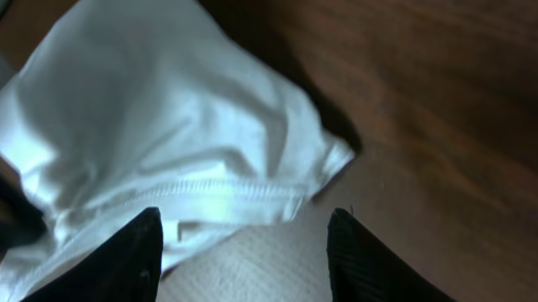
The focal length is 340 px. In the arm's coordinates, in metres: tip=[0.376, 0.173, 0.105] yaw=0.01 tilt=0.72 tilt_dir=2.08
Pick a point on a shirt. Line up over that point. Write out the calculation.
Shirt: pixel (155, 122)
Going straight down, the gripper lands at: (322, 204)
Gap right in the image ≈ -0.103 m
Gap up in the image ≈ 0.049 m
Image right, in the arm's axes = (cos(yaw), sin(yaw)) = (cos(0.01), sin(0.01)) = (1.000, 0.010)
Image up, in the arm's axes = (-sin(yaw), cos(yaw)) = (-0.010, 1.000)
Move = gap right · image right + gap up · image up = -0.103 · (1.000, 0.010) + 0.049 · (-0.010, 1.000) = (-0.103, 0.048) m
Goal = tip + move = (0.376, 0.173) + (-0.103, 0.048) = (0.273, 0.221) m
Distance to move = √((-0.103)² + 0.048²) = 0.114 m
Lined up before moving (within 0.02 m)? 0.114 ≥ 0.02, so no
